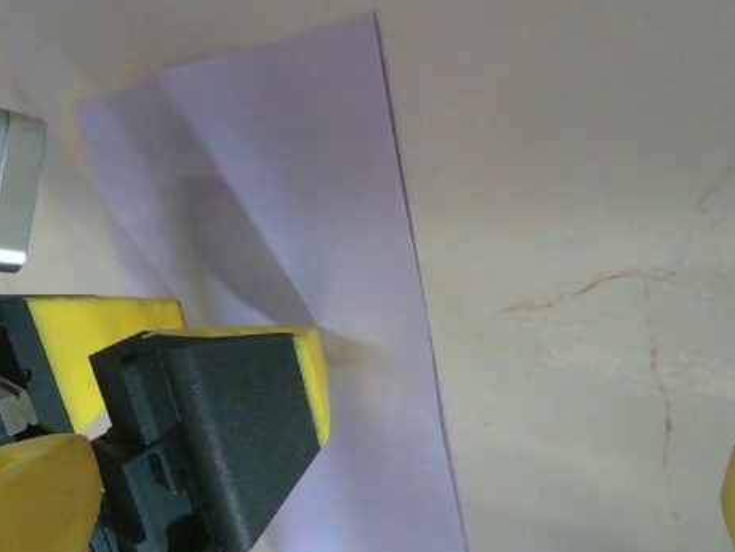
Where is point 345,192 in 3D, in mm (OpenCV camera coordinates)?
(-6, -24, 183)

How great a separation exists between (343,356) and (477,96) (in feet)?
0.332

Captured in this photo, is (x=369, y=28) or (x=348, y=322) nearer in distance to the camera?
(x=369, y=28)

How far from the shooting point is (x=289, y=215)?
0.672ft

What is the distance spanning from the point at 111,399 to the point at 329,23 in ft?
0.363

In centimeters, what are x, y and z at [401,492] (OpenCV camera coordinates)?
(1.1, 7.1, 21.2)

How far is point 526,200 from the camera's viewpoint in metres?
0.141

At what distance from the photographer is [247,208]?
22.1 centimetres

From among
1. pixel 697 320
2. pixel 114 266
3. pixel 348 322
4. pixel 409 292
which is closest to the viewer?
pixel 697 320

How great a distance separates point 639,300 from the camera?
130mm

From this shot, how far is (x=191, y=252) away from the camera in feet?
0.847

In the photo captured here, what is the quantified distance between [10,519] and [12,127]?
12.0 centimetres

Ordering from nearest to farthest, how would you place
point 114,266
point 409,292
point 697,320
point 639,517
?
point 697,320 → point 639,517 → point 409,292 → point 114,266

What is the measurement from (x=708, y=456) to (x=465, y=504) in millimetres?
80

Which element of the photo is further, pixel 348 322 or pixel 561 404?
pixel 348 322

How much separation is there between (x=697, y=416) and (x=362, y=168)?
0.102 m

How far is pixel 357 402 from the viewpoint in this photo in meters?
0.212

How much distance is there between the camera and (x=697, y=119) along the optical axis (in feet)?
0.361

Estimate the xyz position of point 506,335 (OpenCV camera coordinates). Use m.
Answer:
(0.035, 0.015, 0.158)

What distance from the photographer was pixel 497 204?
14.7 centimetres

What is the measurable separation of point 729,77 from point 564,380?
0.077 m

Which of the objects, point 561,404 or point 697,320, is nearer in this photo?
point 697,320

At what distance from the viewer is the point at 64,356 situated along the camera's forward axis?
24.8 centimetres
